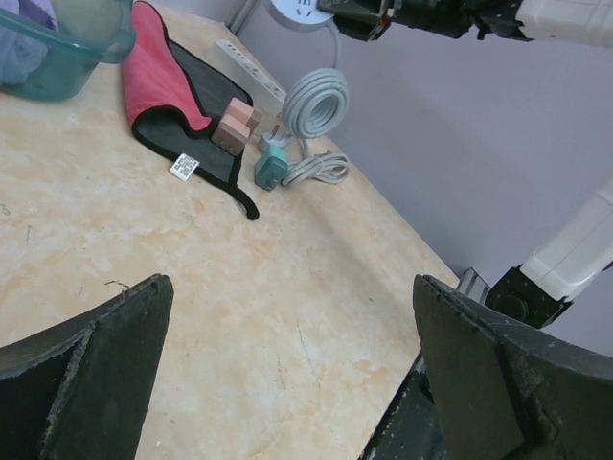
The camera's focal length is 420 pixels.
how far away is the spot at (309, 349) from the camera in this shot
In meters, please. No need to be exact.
0.39 m
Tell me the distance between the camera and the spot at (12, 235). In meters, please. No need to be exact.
0.28 m
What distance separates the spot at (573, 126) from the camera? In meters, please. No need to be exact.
0.68 m
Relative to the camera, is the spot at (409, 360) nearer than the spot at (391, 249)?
yes
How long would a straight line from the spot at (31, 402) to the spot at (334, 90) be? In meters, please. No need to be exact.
0.53 m
